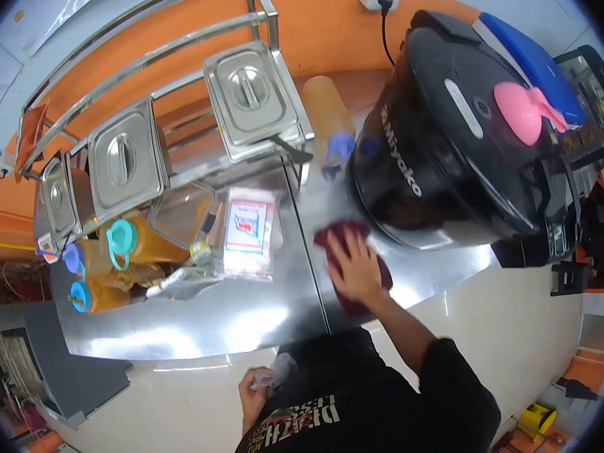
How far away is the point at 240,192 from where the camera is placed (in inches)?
15.12

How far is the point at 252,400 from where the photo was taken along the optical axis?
36.7 centimetres

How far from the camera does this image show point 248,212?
372mm

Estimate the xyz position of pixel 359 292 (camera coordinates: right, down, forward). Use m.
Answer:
(0.127, 0.144, 0.485)

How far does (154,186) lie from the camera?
290 mm

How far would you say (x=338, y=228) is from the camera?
1.646ft

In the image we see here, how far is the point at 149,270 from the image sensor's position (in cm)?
38.5

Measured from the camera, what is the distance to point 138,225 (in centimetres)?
32.3

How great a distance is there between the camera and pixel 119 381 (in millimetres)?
995

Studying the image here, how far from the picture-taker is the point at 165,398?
1.17m

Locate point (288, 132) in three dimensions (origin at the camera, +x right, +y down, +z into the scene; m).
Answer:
(-0.018, -0.133, 0.311)
